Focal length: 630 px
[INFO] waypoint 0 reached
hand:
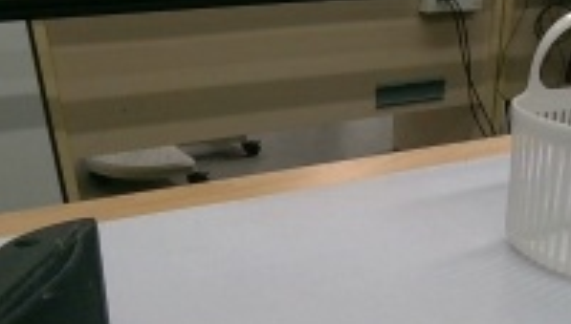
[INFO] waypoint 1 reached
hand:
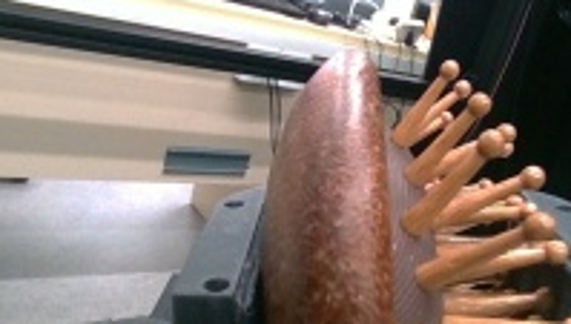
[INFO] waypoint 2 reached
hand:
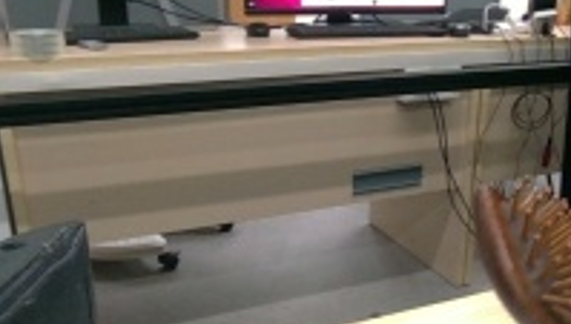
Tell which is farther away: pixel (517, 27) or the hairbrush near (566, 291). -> It would be pixel (517, 27).
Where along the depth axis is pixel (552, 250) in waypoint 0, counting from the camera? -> It's about 0.35 meters away.
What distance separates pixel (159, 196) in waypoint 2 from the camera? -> Maybe 1.46 meters.
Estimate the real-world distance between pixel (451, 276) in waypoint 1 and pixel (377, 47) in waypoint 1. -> Around 1.47 meters.
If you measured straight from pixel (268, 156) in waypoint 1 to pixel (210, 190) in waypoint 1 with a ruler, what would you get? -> 0.49 meters
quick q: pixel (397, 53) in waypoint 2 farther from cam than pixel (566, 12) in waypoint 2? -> No.
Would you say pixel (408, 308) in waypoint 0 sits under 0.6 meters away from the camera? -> Yes.
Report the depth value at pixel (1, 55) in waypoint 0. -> 1.33 meters or so.
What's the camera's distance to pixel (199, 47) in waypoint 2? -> Somewhere near 1.48 meters.
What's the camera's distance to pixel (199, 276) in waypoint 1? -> Somewhere near 0.08 meters.
